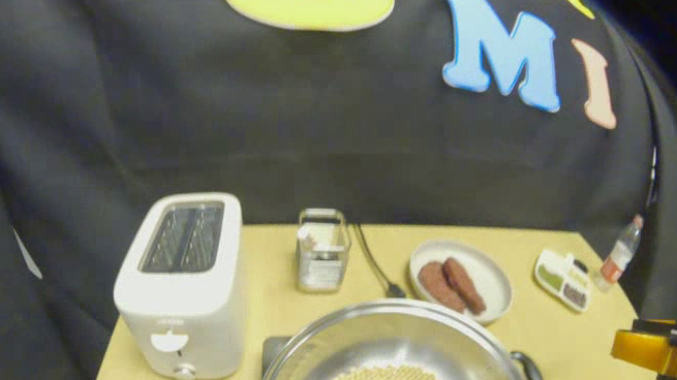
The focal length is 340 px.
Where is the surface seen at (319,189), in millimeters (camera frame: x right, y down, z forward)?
(-35, -1, 624)

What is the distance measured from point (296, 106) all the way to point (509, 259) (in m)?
0.58

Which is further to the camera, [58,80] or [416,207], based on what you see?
[416,207]

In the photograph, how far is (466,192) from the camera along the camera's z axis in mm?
707

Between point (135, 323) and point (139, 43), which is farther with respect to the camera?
point (139, 43)

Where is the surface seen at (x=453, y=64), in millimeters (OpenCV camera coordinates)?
(226, -267, 541)

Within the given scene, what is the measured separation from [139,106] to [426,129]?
0.50 metres

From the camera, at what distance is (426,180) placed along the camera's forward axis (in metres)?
0.67

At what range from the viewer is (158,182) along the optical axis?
0.53m

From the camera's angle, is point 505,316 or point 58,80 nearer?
point 58,80

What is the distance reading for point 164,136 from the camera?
49.7 centimetres

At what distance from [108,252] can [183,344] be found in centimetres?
43.7

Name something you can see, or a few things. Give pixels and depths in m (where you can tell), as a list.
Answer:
- wire mesh basket [321,250]
- smooth white two-slot toaster [183,288]: 0.255 m

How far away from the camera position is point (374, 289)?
51.2 cm

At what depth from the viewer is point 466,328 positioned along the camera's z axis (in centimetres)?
31.9

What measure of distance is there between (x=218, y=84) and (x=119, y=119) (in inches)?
7.02

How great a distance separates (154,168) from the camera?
51.7cm

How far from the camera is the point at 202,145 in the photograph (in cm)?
52.5
